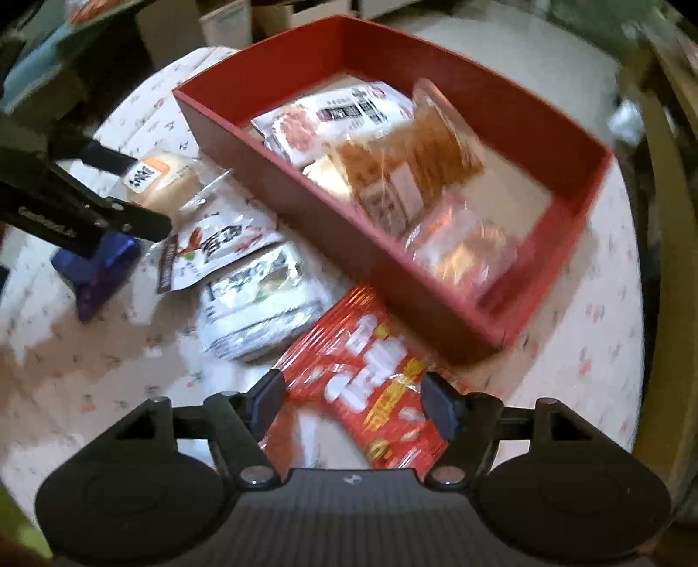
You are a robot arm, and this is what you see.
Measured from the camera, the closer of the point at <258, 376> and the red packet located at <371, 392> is the red packet located at <371, 392>.
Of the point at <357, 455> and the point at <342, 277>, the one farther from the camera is the point at <342, 277>.
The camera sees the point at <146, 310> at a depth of 19.4 centimeters.
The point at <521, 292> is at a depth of 14.5 centimeters.
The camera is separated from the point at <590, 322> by 18.3 centimeters.
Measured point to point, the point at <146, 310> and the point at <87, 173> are 22.2 centimeters apart.
